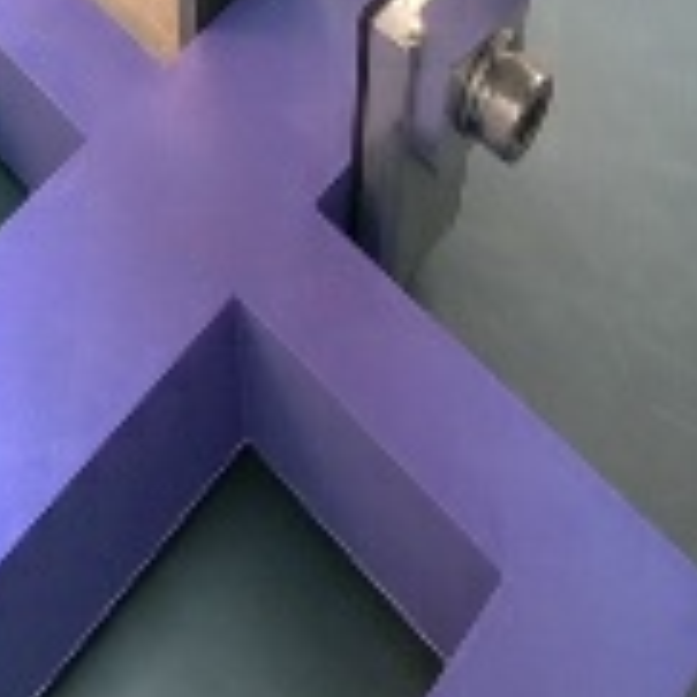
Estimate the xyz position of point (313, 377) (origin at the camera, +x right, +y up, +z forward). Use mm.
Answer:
(-5, -3, 121)

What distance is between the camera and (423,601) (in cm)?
13.0

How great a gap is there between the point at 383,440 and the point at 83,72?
6.8 centimetres

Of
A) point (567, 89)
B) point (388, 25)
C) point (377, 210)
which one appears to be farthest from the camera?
point (567, 89)

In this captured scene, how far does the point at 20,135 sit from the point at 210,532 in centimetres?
6.6

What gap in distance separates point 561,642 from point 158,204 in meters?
0.071

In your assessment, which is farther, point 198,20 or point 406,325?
point 198,20

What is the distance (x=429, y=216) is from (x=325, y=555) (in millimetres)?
45

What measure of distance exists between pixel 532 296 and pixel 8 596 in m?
0.094

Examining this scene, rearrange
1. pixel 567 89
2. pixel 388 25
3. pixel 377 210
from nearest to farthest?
pixel 388 25 < pixel 377 210 < pixel 567 89

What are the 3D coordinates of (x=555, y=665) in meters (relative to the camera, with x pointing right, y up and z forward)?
(0.023, -0.027, 0.104)

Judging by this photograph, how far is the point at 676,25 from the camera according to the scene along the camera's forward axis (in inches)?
7.41

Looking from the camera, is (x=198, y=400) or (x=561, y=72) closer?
(x=198, y=400)

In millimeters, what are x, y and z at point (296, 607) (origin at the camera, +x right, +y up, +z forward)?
(-8, -29, 135)

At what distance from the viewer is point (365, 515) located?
0.130 meters

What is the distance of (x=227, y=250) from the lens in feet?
0.419

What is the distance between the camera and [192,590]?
0.442ft

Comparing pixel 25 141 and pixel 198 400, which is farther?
pixel 25 141

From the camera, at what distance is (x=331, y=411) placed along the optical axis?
0.121 metres

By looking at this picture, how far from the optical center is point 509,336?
0.512 feet

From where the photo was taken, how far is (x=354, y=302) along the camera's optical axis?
125 mm

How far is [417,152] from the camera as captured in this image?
0.132 m
